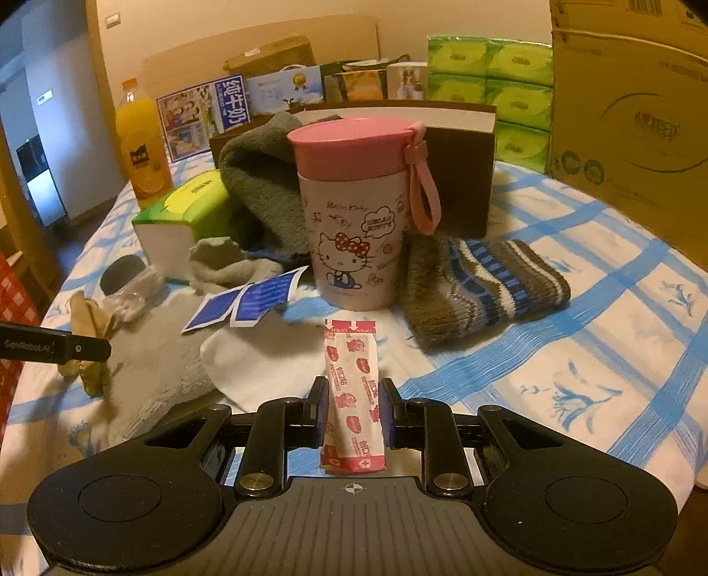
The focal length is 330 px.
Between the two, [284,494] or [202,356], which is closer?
[284,494]

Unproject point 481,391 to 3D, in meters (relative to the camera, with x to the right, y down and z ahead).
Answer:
(0.082, 0.054, 0.195)

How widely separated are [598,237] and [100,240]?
755mm

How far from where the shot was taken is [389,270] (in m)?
0.246

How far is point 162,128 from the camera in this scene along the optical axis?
0.772m

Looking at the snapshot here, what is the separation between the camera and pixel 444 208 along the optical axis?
1.000 feet

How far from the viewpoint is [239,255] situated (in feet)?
0.963

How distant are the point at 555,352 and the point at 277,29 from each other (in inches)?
75.12

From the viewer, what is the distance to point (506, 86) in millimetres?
446

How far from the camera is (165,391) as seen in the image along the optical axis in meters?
0.182

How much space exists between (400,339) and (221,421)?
171 millimetres

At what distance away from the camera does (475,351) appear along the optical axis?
0.220 meters

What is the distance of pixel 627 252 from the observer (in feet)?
0.934

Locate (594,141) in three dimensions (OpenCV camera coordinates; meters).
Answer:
(0.365, -0.249, 0.356)

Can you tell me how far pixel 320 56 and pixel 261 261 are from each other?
1784 mm

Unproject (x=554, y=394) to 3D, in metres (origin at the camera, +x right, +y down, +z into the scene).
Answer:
(0.131, 0.057, 0.181)

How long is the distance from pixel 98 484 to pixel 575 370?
0.254m

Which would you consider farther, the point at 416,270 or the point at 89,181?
the point at 89,181

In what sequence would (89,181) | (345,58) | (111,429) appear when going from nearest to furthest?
(111,429) → (345,58) → (89,181)

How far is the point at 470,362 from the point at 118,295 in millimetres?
316

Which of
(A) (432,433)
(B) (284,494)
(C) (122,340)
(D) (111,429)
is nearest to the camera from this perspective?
(B) (284,494)

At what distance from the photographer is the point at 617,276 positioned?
0.850 ft
